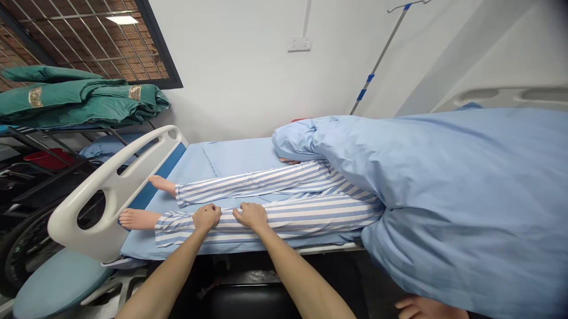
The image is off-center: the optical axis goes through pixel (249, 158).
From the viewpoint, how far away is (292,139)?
0.67m

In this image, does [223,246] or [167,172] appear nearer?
[223,246]

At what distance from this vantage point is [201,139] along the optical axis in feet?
5.08

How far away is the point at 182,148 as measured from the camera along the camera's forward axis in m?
1.02

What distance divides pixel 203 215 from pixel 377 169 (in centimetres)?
53.7

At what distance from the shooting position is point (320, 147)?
54.5cm

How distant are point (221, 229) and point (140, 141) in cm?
62.1

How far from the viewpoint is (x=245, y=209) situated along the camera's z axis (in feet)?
1.45

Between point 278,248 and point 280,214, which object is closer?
point 278,248

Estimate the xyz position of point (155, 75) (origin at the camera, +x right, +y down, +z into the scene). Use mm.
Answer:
(-1317, -1555, 1933)

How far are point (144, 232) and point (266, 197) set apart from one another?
0.49 meters

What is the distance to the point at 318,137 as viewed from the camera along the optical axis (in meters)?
0.57

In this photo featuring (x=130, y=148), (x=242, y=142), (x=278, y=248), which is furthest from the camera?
(x=242, y=142)

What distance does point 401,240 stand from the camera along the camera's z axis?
1.053 feet

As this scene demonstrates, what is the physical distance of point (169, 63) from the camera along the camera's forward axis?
1.06 meters

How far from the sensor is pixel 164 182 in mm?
589

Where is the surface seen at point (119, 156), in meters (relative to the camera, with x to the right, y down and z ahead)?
(-0.491, -0.014, 0.524)

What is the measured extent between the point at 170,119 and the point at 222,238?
1.39 metres

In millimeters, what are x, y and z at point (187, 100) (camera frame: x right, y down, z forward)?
(-567, -717, 1274)

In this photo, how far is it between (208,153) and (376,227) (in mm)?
920

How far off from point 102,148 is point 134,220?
4.538ft

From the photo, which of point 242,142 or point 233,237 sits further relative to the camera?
point 242,142

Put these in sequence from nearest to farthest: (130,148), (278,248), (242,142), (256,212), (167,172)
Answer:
(278,248) → (256,212) → (130,148) → (167,172) → (242,142)
